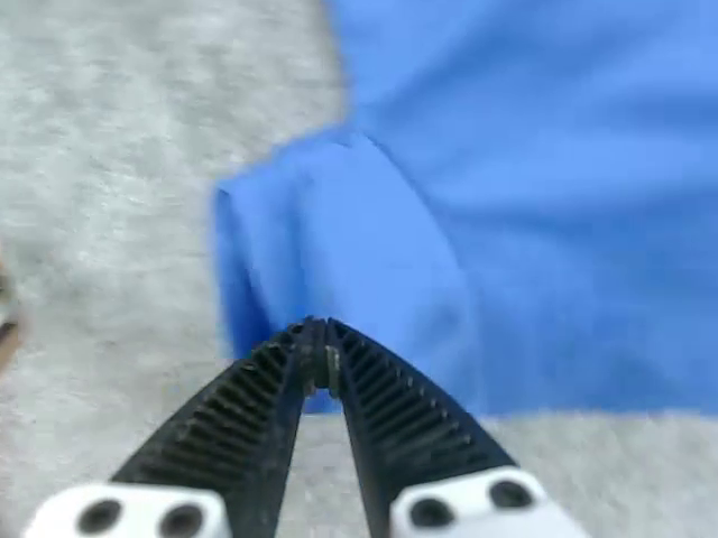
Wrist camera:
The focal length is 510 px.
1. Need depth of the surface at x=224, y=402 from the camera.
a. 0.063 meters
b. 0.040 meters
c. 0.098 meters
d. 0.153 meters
c.
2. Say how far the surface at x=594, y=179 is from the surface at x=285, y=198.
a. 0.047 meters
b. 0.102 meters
b.
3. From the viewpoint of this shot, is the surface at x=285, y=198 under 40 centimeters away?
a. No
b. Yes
b.
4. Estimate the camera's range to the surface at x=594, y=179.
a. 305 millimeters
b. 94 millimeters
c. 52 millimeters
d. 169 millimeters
d.
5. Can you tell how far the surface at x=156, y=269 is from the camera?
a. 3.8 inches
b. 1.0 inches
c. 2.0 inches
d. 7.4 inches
d.
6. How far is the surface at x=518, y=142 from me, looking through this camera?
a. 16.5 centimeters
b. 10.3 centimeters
a.
